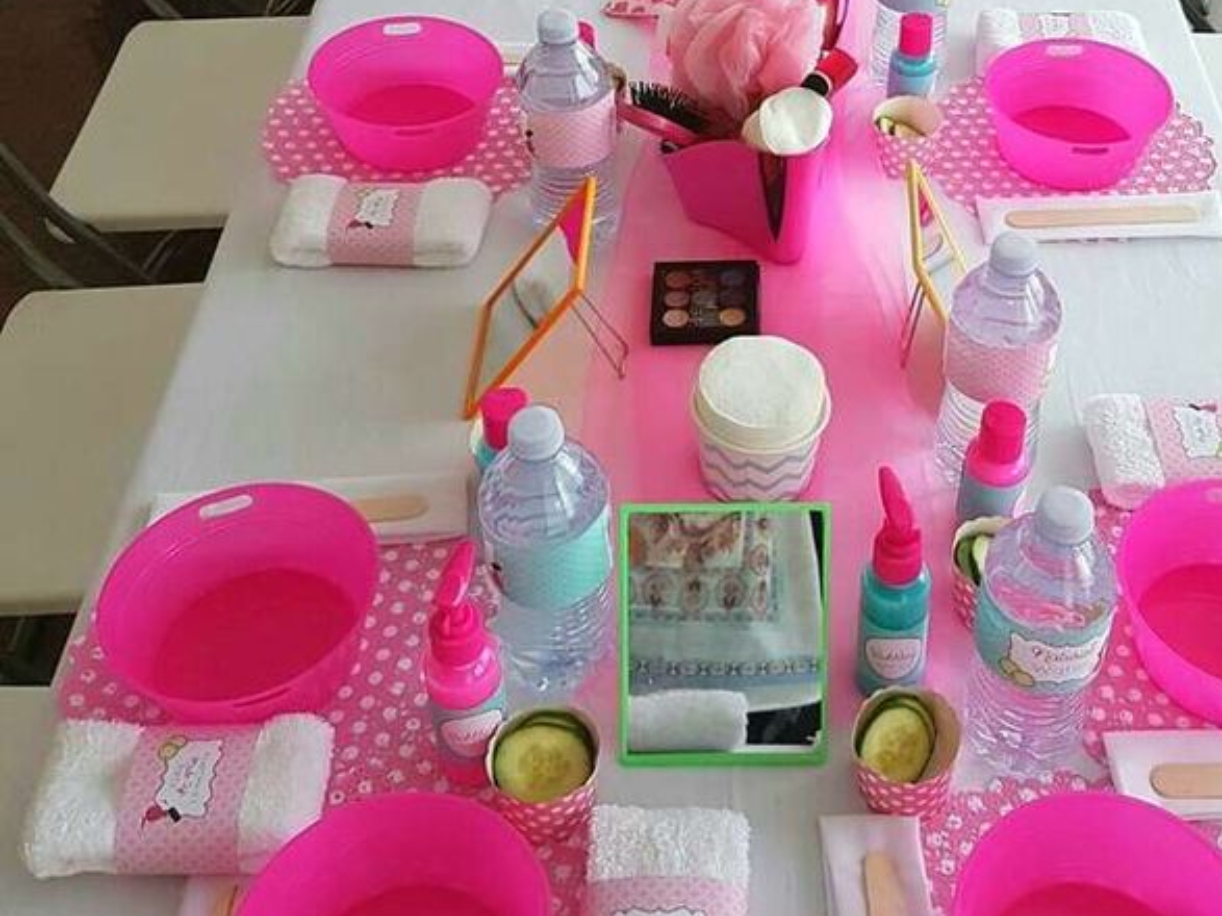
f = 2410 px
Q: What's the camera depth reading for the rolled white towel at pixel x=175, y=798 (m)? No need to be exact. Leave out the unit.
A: 1.2
